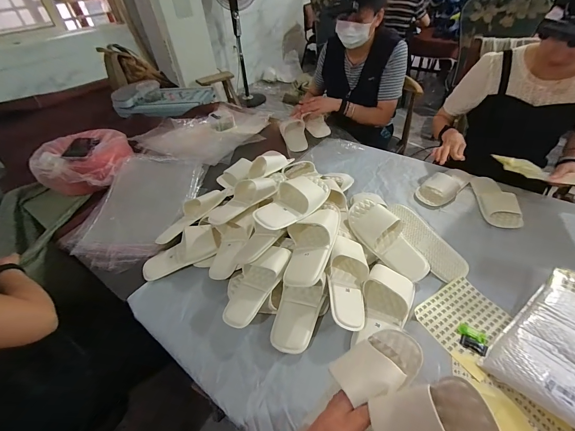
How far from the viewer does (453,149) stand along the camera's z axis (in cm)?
87.4

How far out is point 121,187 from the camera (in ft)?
3.13

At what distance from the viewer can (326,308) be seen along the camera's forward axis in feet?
1.96

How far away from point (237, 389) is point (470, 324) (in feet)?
1.59

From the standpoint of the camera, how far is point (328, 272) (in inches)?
22.92

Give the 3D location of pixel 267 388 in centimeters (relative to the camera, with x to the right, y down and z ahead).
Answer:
(-3.7, 32.2, 50.7)

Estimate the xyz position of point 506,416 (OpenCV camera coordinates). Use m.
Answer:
(0.361, 0.332, 0.451)

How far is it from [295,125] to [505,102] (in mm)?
748

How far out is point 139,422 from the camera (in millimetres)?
1052

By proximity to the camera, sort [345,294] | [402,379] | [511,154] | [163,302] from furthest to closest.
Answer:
1. [511,154]
2. [163,302]
3. [345,294]
4. [402,379]

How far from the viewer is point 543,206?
2.616 ft

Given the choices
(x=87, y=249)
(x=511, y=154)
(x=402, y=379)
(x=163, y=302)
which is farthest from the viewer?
(x=511, y=154)

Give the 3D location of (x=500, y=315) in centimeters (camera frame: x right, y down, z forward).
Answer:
(44.9, 21.1, 57.6)

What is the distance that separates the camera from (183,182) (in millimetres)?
953

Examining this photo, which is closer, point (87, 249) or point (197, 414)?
point (87, 249)

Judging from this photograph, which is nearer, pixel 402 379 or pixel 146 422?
pixel 402 379

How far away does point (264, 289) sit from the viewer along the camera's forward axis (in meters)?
0.59

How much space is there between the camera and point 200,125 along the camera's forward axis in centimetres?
130.5

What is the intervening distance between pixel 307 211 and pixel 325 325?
25.1 centimetres

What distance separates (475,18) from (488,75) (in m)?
1.22

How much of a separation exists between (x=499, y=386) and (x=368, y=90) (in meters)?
1.14

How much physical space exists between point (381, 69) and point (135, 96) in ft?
4.18

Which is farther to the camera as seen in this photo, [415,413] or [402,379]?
[402,379]
